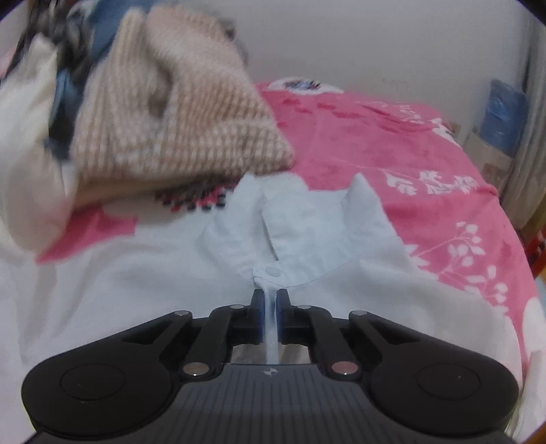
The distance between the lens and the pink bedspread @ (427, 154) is 34.1 cm.
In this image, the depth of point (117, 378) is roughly 4.7 cm.
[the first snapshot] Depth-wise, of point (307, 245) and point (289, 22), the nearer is point (307, 245).
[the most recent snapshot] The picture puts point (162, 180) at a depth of 24.8 cm.
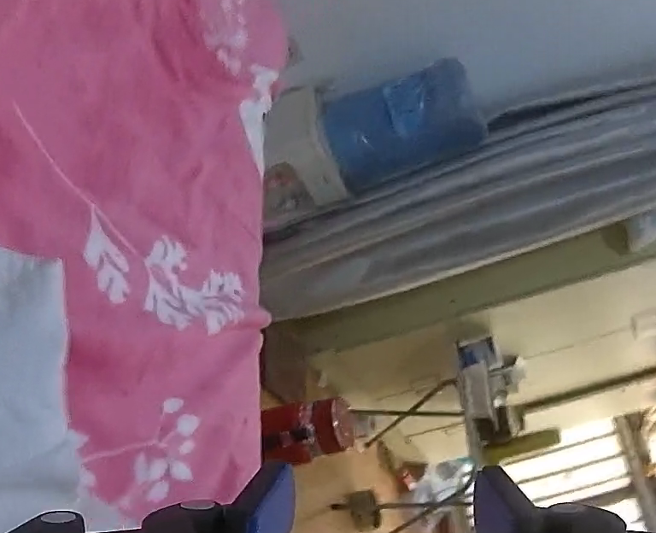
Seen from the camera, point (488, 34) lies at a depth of 143.6 cm.
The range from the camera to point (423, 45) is 146.2 cm.
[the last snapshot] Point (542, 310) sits 172.9 cm from the camera.
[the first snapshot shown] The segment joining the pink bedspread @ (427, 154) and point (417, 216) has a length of 19.4 cm.
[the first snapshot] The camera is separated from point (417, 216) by 22.1 cm.
